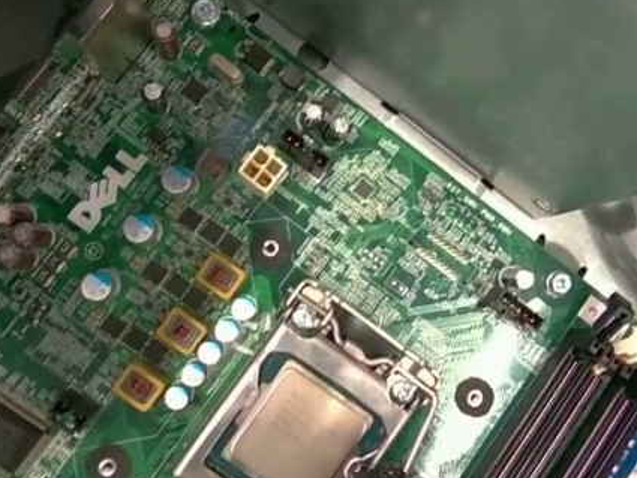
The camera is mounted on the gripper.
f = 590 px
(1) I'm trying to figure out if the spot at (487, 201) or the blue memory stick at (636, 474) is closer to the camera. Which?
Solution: the blue memory stick at (636, 474)
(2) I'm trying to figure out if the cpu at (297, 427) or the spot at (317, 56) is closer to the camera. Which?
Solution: the cpu at (297, 427)
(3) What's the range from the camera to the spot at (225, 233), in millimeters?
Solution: approximately 172 millimeters
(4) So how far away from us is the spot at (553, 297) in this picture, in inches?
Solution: approximately 7.0 inches
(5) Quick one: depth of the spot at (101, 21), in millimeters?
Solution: approximately 145 millimeters
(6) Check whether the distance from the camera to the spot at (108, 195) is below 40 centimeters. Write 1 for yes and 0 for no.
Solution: 1
